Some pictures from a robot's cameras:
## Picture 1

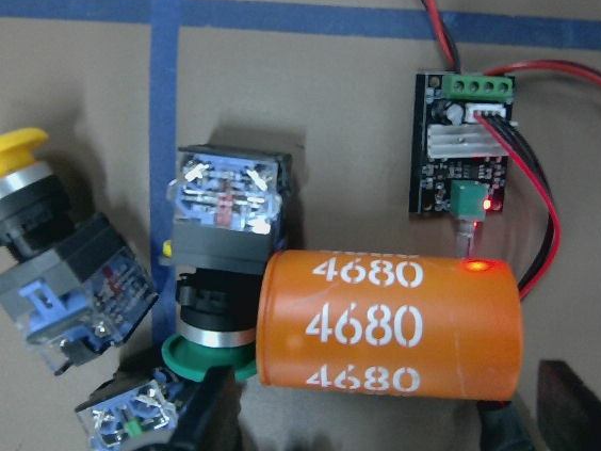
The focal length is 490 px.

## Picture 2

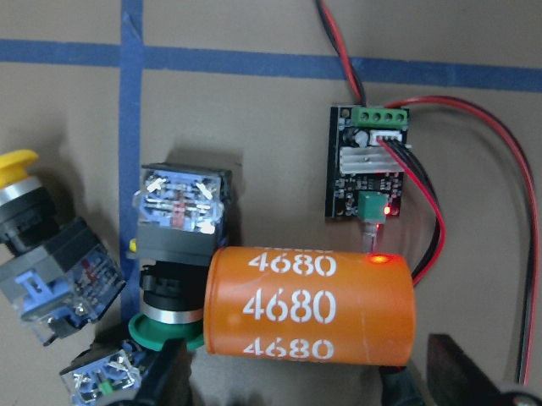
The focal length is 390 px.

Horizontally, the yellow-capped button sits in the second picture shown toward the left.
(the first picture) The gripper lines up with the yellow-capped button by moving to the left.
